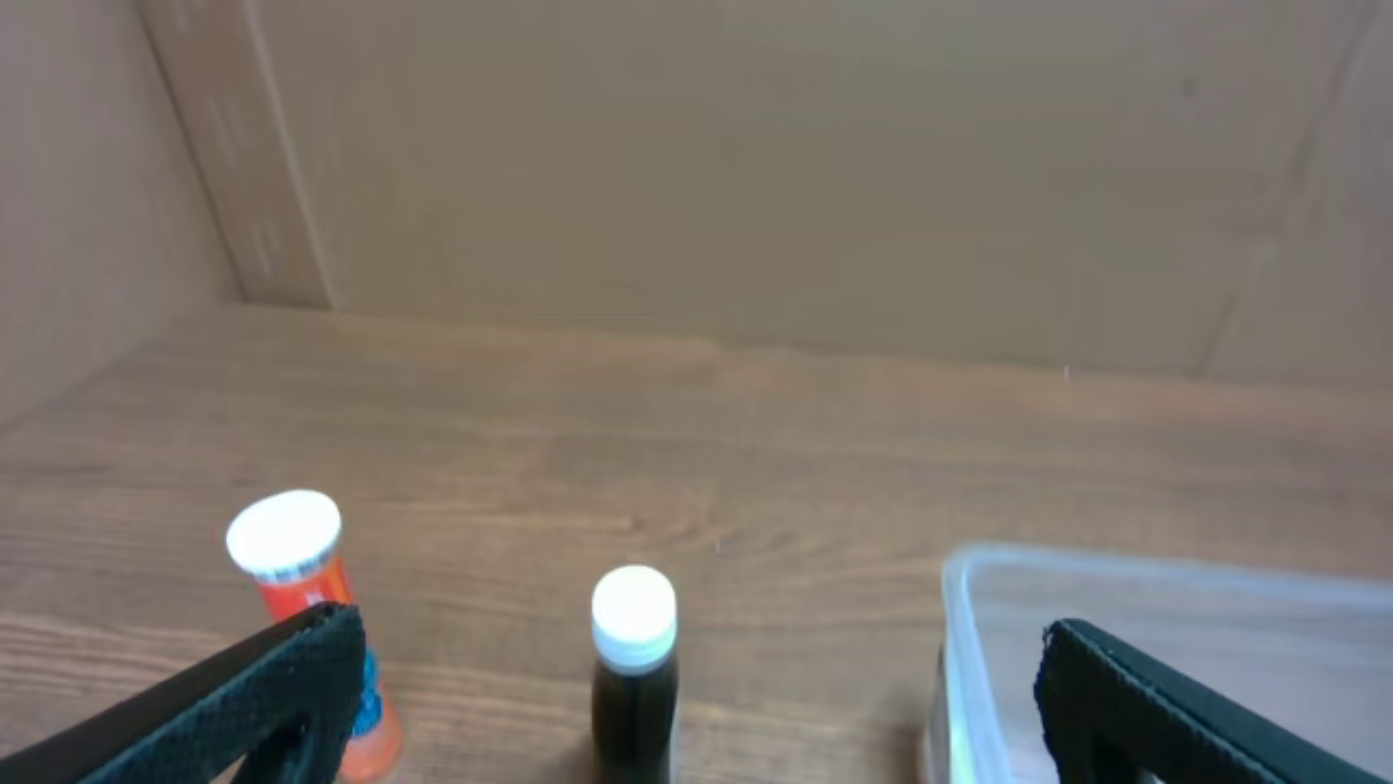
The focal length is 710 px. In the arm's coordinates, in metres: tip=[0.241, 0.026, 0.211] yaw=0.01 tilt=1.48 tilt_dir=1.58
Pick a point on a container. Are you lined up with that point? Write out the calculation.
Container: pixel (1278, 639)
Where the gripper would land if it went straight down: below the picture
Offset right in the picture ≈ 0.253 m
Offset up in the picture ≈ 0.136 m
Picture right, in the arm's axes = (cos(yaw), sin(yaw)) = (cos(0.01), sin(0.01)) = (1.000, 0.010)
Picture up, in the arm's axes = (-sin(yaw), cos(yaw)) = (-0.010, 1.000)
Move = offset right × picture right + offset up × picture up = 0.253 × (1.000, 0.010) + 0.136 × (-0.010, 1.000) = (0.252, 0.139) m
Goal = tip + move = (0.241, 0.026) + (0.252, 0.139) = (0.493, 0.165) m
Distance to move = √(0.252² + 0.139²) = 0.288 m
Lined up (within 0.02 m)? 0.288 ≥ 0.02, so no
